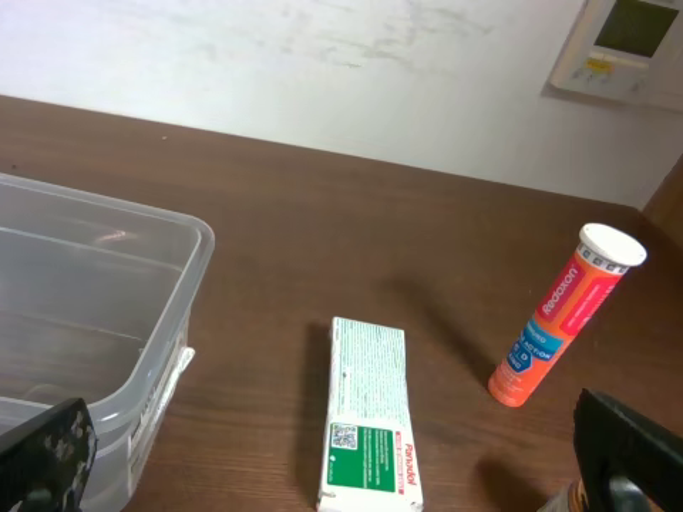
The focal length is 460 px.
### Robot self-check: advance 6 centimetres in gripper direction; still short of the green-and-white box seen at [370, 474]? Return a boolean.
true

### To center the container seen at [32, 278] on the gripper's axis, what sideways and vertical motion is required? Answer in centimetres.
17.0 centimetres left, 5.5 centimetres down

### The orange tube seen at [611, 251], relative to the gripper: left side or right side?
right

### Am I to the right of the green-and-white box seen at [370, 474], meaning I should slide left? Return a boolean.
false

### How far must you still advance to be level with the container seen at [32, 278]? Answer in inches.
6.7 inches

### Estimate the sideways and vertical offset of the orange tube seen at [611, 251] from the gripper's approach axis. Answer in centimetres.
15.7 centimetres right, 2.9 centimetres down

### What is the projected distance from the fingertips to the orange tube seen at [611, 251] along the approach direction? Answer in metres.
0.153 metres

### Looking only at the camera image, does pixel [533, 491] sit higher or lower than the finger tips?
lower

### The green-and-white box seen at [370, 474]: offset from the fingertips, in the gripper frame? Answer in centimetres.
2.7 centimetres right, 12.3 centimetres down, 9.1 centimetres forward

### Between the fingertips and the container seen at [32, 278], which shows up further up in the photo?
the container seen at [32, 278]

